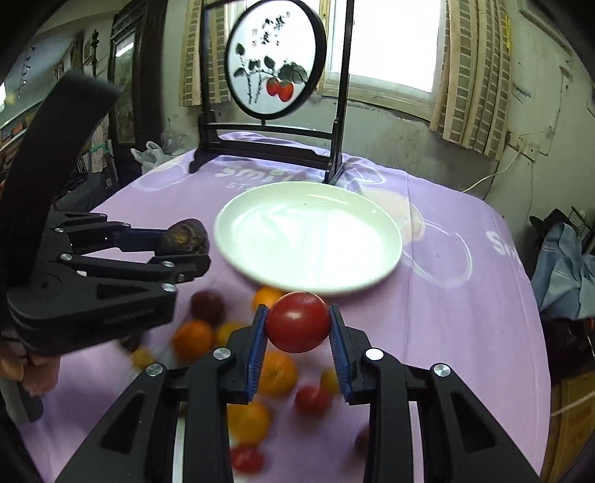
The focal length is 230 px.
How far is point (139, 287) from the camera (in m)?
0.08
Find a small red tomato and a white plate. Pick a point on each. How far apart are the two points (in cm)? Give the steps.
Small red tomato: at (298, 321), depth ~ 9.8 cm
White plate: at (321, 239), depth ~ 33.1 cm
Gap across the image ~ 6.0 cm
Depth gap = 33.1 - 9.8 = 23.3 cm
Straight-line distance = sqrt(gap across the image**2 + depth gap**2) = sqrt(6.0**2 + 23.3**2) = 24.1 cm
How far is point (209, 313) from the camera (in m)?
0.21
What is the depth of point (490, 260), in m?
0.30
